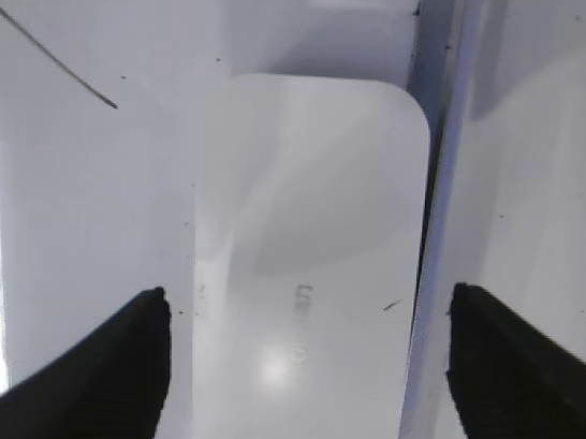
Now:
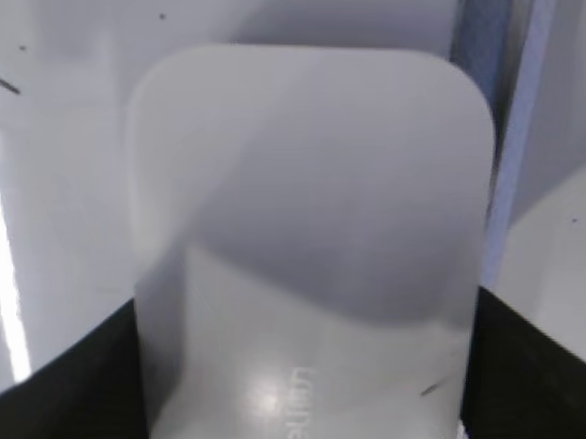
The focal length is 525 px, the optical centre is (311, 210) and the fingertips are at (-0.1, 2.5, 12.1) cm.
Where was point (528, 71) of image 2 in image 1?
[457, 103]
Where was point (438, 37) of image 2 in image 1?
[398, 76]
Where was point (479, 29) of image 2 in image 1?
[424, 74]
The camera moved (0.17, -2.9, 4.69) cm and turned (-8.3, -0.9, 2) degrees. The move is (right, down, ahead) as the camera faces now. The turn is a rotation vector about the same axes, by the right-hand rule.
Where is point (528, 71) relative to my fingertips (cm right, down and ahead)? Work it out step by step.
Same point in image 1: (457, 103)
Lens distortion: small
Corrected for the turn = (457, 103) rotated by (8.3, 0.9, -2) degrees = (467, 15)
Parallax in x = 467 - 528 = -61 px
Pixels from centre = 467 - 311 = 156 px
Depth = (focal length × move right - pixels from centre × move ahead) / parallax = (525 × 0.17 - 156 × 4.69) / (-61) = (89.25 - 731.64) / (-61) = -642.39 / (-61) = 10.5 cm
Right of the camera = (x - centre x) × depth / focal length = (528 - 311) × 10.5 / 525 = 4.3 cm
Down from the camera = (y - centre y) × depth / focal length = (71 - 210) × 10.5 / 525 = -2.8 cm
Offset = (right, down, depth) - fingertips = (4.3, -2.8, 10.5) - (-0.1, 2.5, 12.1) = (4.4, -5.3, -1.6) cm
If I closed now, would that point be between the fingertips? no
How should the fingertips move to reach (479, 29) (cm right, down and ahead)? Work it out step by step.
Same point in image 1: (424, 74)
Lens distortion: small
Corrected for the turn = (424, 74) rotated by (8.3, 0.9, -2) degrees = (432, -16)
Parallax in x = 432 - 479 = -47 px
Pixels from centre = 432 - 311 = 121 px
Depth = (focal length × move right - pixels from centre × move ahead) / parallax = (525 × 0.17 - 121 × 4.69) / (-47) = (89.25 - 567.49) / (-47) = -478.24 / (-47) = 10.2 cm
Right of the camera = (x - centre x) × depth / focal length = (479 - 311) × 10.2 / 525 = 3.3 cm
Down from the camera = (y - centre y) × depth / focal length = (29 - 210) × 10.2 / 525 = -3.5 cm
Offset = (right, down, depth) - fingertips = (3.3, -3.5, 10.2) - (-0.1, 2.5, 12.1) = (3.4, -6.0, -1.9) cm
If I closed now, would that point be between the fingertips? no
